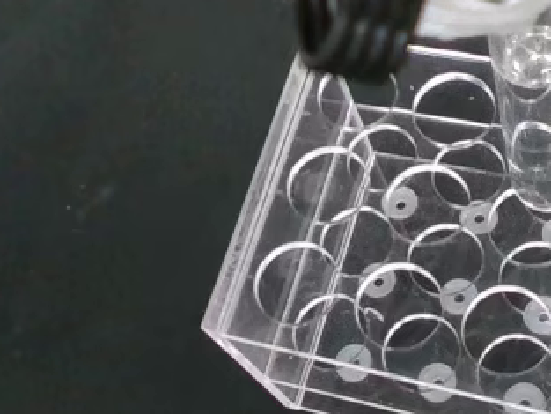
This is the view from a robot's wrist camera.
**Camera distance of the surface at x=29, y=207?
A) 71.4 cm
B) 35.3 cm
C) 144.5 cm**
B) 35.3 cm

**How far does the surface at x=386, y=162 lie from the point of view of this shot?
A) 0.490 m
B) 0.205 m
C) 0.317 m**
C) 0.317 m

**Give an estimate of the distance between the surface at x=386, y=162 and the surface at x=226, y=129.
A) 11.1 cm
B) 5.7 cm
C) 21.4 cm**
B) 5.7 cm

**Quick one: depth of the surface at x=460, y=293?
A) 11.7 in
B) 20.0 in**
A) 11.7 in

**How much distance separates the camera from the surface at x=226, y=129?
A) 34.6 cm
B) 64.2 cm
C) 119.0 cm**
A) 34.6 cm

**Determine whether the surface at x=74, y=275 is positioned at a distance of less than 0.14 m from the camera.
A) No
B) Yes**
A) No

